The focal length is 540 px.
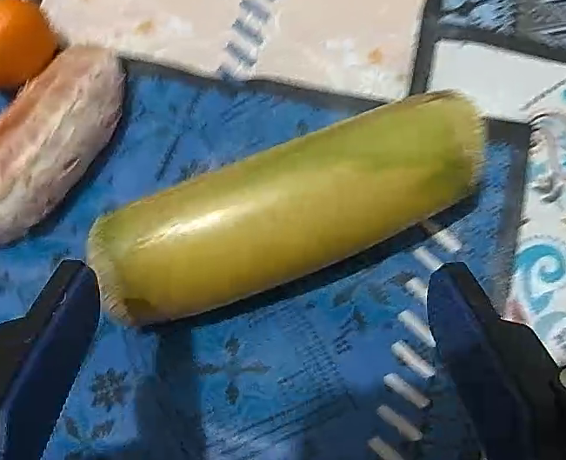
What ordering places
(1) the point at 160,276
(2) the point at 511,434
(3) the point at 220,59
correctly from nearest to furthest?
(2) the point at 511,434
(1) the point at 160,276
(3) the point at 220,59

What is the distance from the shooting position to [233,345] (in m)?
0.154

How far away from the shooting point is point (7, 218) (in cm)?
16.2

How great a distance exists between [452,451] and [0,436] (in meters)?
0.112

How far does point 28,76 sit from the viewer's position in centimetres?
18.6

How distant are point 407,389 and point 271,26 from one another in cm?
13.4

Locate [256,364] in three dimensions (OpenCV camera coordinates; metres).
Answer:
(-0.007, 0.039, 0.151)

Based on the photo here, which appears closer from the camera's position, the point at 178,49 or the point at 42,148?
the point at 42,148

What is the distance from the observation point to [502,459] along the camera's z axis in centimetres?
7.7

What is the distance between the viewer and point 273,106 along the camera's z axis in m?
0.178

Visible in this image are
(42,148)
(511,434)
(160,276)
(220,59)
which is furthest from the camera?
(220,59)

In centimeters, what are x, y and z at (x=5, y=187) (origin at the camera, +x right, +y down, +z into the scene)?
(-8.9, -1.1, 15.7)

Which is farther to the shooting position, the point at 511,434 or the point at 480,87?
the point at 480,87

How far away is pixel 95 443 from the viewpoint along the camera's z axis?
14.4 centimetres

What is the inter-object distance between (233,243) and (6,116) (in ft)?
0.343

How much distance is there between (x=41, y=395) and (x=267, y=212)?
2.90 inches

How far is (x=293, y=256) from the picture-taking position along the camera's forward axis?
5.49 inches

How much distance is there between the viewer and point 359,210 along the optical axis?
0.137 meters

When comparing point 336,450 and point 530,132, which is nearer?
point 336,450

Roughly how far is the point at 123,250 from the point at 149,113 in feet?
0.220

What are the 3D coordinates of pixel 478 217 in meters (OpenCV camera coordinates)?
(0.060, -0.002, 0.157)

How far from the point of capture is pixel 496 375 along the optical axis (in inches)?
3.25

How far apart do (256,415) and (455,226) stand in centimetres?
8.0
